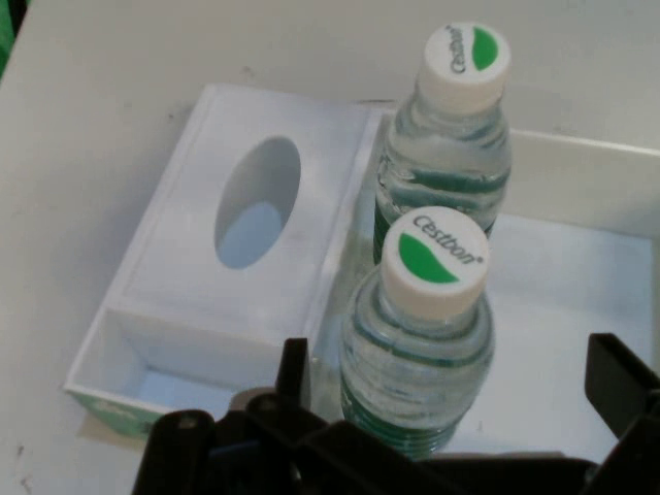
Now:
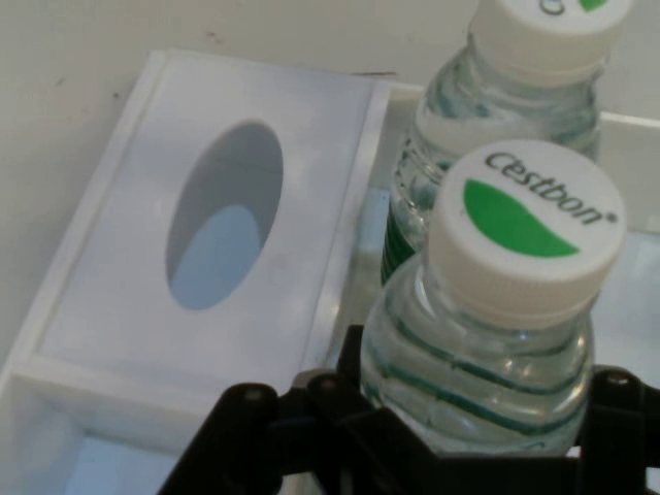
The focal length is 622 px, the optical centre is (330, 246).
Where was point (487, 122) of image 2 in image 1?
[432, 138]
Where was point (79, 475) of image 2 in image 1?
[142, 400]
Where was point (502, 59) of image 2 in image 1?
[435, 99]
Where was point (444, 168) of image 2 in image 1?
[407, 169]
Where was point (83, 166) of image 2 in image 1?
[143, 172]
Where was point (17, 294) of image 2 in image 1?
[93, 268]
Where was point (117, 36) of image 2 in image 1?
[170, 69]
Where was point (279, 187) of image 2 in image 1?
[297, 185]
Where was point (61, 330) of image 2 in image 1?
[141, 281]
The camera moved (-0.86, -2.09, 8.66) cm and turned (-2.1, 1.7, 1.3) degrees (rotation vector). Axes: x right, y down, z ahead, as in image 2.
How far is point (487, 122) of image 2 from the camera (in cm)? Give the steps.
In image 1: (432, 138)
Lens distortion: small
Corrected for the turn = (432, 138) rotated by (2.1, -1.7, -1.3) degrees = (411, 113)
Disparity in x = 411 - 487 = -76 px
Pixels from centre = 411 - 330 = 81 px
Depth = (focal length * move right - pixels from centre * move ahead) / disparity = (622 * (-0.86) - 81 * 8.66) / (-76) = (-534.92 - 701.46) / (-76) = -1236.38 / (-76) = 16.3 cm
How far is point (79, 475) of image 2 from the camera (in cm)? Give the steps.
In image 1: (142, 400)
Lens distortion: small
Corrected for the turn = (142, 400) rotated by (2.1, -1.7, -1.3) degrees = (127, 382)
Disparity in y = 382 - 475 = -93 px
Pixels from centre = 382 - 246 = 136 px
Depth = (focal length * move down - pixels from centre * move ahead) / disparity = (622 * (-2.09) - 136 * 8.66) / (-93) = (-1299.98 - 1177.76) / (-93) = -2477.74 / (-93) = 26.6 cm
